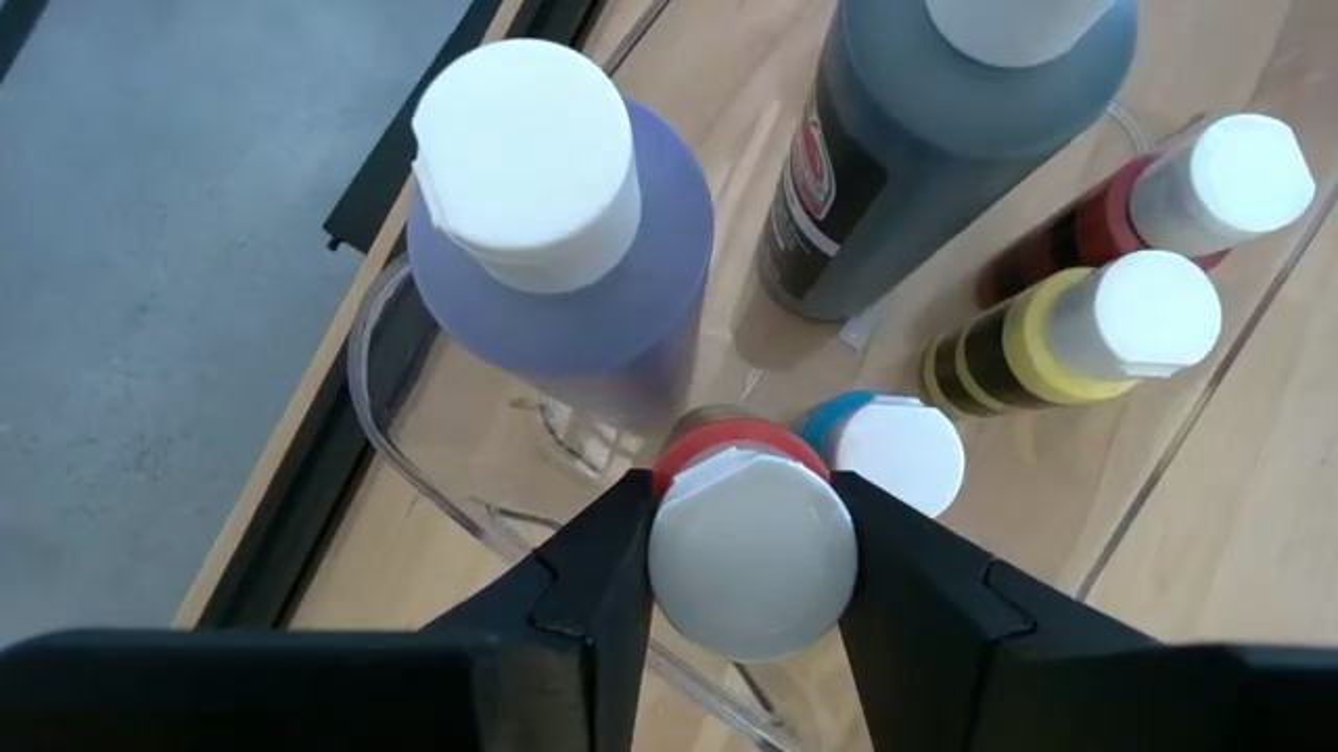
Which image half, left or right, should the arm drop a lid in so it is on the other side from the grey bottle at (x=964, y=84)?
Answer:
left
If the robot must leave behind whichever item appears nearer the bottom of the photo, which of the lilac bottle at (x=559, y=218) or the grey bottle at (x=964, y=84) does it take?
Answer:
the grey bottle
To bring the small red bottle at (x=1205, y=195) to the middle of the view, should the viewport pan left or right?
Answer:
right
Which wording, closer to or farther from, turns 'the small red bottle at (x=1205, y=195) is ___ the lens than the white cap at (x=523, y=124)' into an incorrect statement?
Answer:
closer to
Is the claim 'the white cap at (x=523, y=124) is nearer the camera than the small red bottle at (x=1205, y=195)' false?
Answer:
no
For a person standing where the camera is and facing the same way, which hand, right or left, is nearer to the grey bottle at (x=964, y=84)?
Answer:
right
